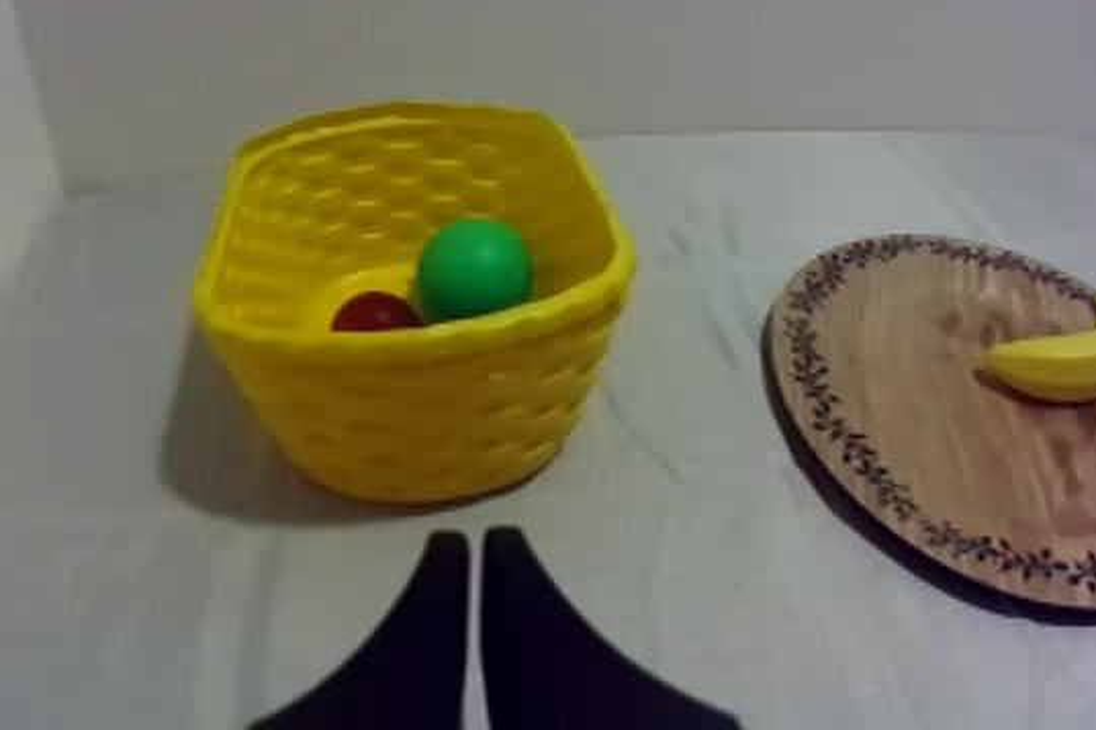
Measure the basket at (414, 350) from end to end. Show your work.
Actual size ≈ 17.3 cm
Opposite edges: (193, 303), (624, 303)
Size in the image = 624 − 193 = 431 px
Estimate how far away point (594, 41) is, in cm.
60.2
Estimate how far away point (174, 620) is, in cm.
31.1
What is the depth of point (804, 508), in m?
0.328
